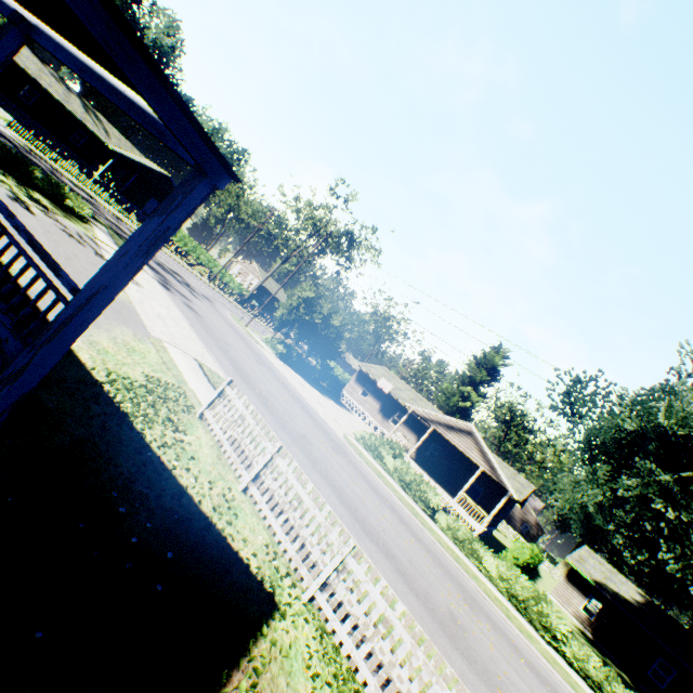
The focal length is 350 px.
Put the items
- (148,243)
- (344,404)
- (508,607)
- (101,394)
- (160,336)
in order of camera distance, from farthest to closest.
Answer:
(344,404) > (508,607) > (160,336) > (101,394) > (148,243)

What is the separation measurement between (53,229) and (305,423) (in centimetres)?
1308

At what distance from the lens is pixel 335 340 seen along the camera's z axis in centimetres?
3659

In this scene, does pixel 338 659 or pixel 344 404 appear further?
pixel 344 404

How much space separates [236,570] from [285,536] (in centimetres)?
135

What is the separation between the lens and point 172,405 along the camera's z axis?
27.6 ft

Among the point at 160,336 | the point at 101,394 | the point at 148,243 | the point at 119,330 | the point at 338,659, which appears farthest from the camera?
the point at 160,336

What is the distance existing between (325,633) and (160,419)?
5140 millimetres

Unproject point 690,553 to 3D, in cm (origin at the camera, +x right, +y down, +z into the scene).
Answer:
(1520, 917, 1532)

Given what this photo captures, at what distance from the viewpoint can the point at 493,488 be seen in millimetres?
30750

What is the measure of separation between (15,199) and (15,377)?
13.5 metres

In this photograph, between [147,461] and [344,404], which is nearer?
[147,461]

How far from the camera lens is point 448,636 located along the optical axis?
29.6 ft

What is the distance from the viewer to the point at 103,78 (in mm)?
5137

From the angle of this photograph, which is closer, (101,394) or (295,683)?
(295,683)

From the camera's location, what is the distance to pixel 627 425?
19172mm

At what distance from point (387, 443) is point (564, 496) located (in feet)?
196

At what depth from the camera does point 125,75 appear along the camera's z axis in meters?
3.02

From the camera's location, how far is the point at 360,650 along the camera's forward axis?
17.7 feet

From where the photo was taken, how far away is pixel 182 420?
26.7 ft

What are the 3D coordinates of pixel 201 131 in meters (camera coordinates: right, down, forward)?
(-1.56, -2.31, 3.73)

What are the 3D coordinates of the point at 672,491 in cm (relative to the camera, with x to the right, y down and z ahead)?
(1504, 666, 1596)

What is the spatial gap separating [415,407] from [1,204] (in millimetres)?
29440
